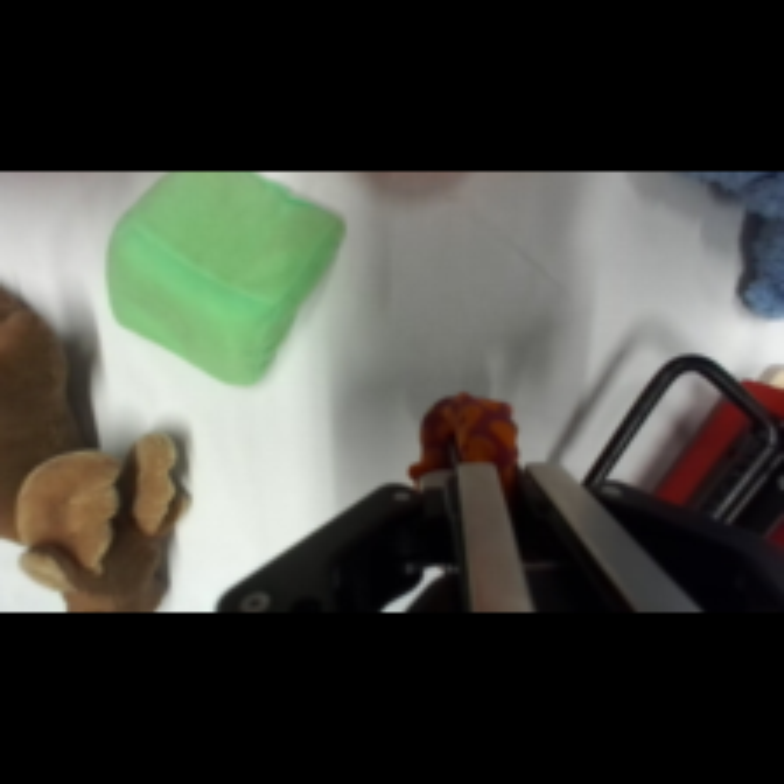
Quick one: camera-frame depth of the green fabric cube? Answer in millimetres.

Roughly 176 mm

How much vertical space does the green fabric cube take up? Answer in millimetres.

Roughly 50 mm

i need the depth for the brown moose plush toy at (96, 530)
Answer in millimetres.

Roughly 207 mm

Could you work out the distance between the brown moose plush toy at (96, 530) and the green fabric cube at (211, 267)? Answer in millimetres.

Roughly 142 mm

